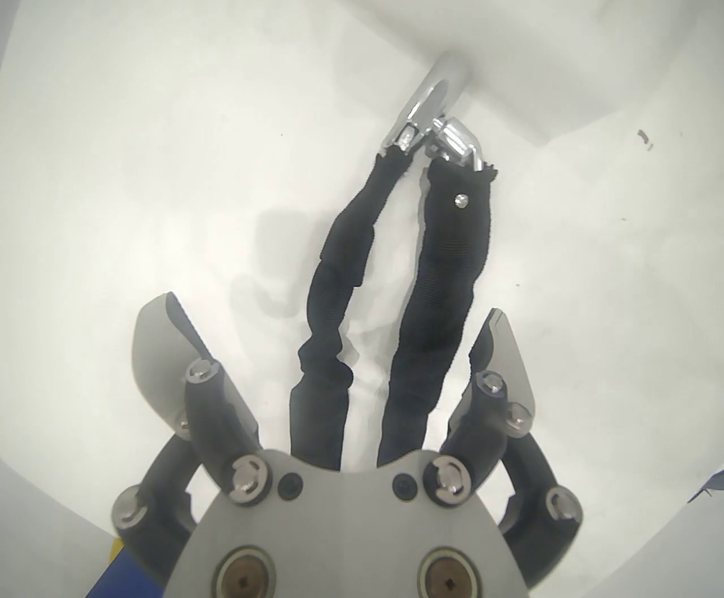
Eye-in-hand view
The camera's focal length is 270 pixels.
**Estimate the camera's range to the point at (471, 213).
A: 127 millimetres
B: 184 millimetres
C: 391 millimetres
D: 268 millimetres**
A

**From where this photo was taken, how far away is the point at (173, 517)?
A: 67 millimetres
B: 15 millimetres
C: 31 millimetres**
A

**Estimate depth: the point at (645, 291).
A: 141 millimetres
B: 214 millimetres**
A

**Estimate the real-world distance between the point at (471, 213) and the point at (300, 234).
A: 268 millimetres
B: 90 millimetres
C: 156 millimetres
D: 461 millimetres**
B

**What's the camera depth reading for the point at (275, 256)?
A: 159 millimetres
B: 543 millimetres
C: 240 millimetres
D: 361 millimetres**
A

